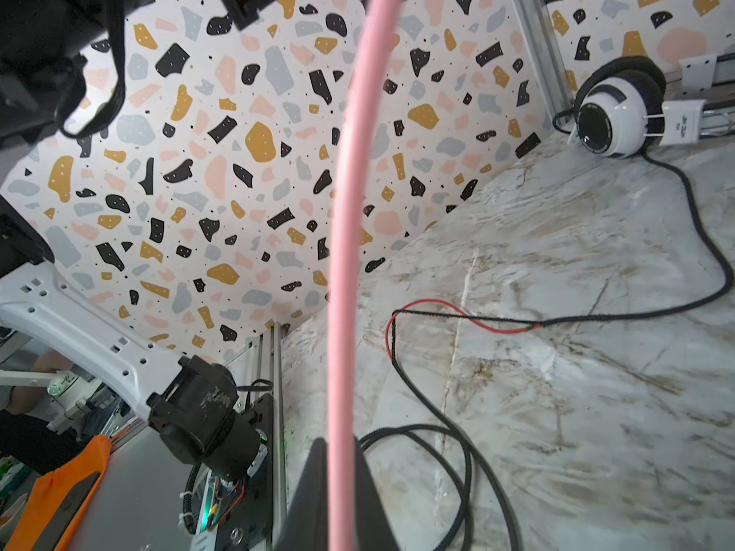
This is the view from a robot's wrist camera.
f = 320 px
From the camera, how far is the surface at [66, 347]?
0.289 m.
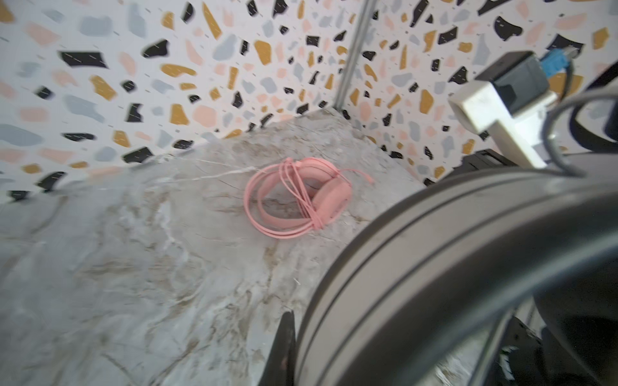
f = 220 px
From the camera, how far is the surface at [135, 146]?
0.490 m.
